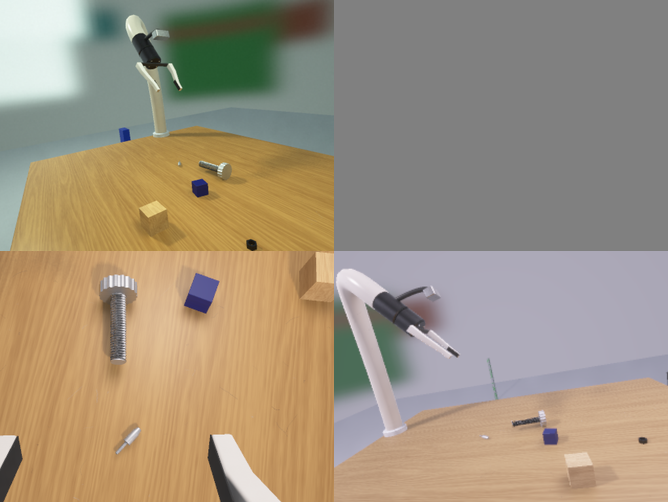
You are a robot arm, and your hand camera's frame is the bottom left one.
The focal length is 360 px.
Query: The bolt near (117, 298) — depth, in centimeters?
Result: About 43.8 cm
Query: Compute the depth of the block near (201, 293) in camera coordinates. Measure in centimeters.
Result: About 45.8 cm
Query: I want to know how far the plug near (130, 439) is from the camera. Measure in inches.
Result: About 16.3 in
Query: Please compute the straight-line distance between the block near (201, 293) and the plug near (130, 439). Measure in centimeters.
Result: About 19.8 cm
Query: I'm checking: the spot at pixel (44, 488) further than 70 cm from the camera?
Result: Nope
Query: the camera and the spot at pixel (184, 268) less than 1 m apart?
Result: Yep
